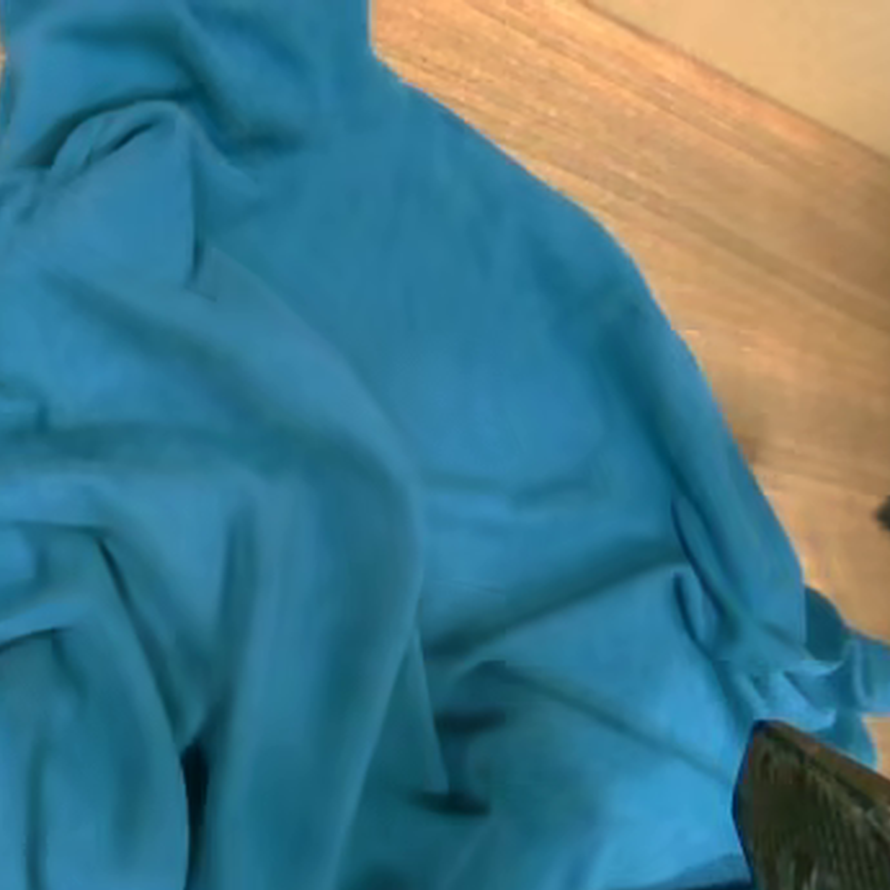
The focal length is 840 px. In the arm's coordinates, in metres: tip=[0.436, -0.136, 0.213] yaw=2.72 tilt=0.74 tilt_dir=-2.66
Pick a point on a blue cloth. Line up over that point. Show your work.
Blue cloth: pixel (233, 475)
Going straight down, the gripper lands at: (32, 626)
Gap right in the picture ≈ 0.064 m
Gap up in the picture ≈ 0.051 m
Picture right, in the arm's axes = (cos(yaw), sin(yaw)) = (cos(2.72), sin(2.72)) = (-0.912, 0.409)
Picture up, in the arm's axes = (-sin(yaw), cos(yaw)) = (-0.409, -0.912)
Move = gap right × picture right + gap up × picture up = 0.064 × (-0.912, 0.409) + 0.051 × (-0.409, -0.912) = (-0.079, -0.020) m
Target = tip + move = (0.436, -0.136) + (-0.079, -0.020) = (0.357, -0.156) m
Length of the move = √((-0.079)² + (-0.020)²) = 0.081 m
Lined up to begin with (within 0.02 m)? 0.081 ≥ 0.02, so no
